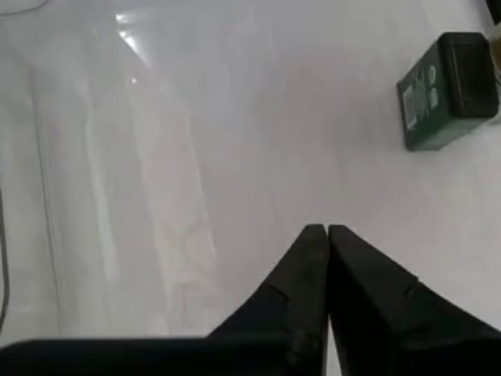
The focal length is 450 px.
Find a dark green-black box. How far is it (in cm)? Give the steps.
Pixel: (448, 97)
Endpoints: (438, 38), (454, 139)
Size in the image = sqrt((454 - 438)^2 + (139 - 38)^2) = 102 px
Real size: about 6.7 cm
Distance = focal length * real size / size in the image = 450 * 6.7 / 102 = 29.6 cm
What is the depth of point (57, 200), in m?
0.31
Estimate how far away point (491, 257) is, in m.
0.34
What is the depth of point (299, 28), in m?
0.36
